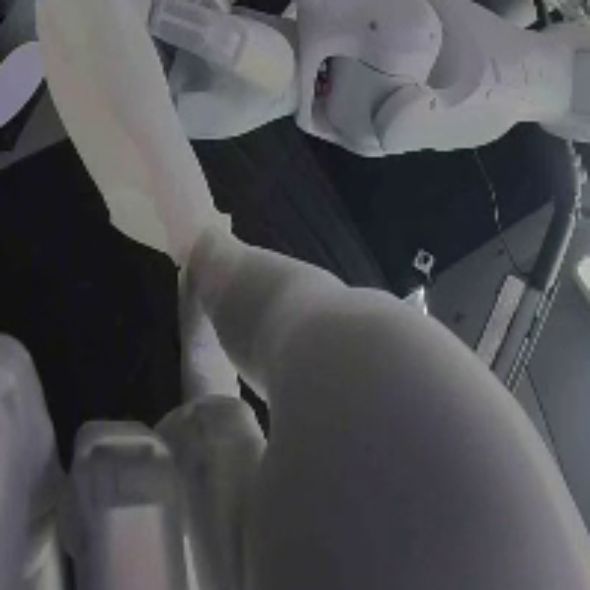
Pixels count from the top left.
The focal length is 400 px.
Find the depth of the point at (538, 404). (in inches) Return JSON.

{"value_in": 66.0}

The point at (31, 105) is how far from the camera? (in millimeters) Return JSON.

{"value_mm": 359}

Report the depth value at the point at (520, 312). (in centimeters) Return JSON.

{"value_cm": 67.2}

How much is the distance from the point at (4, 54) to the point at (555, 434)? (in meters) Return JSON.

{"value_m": 2.004}

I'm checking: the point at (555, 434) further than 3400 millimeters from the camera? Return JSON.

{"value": false}

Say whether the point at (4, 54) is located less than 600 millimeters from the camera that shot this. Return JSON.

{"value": true}

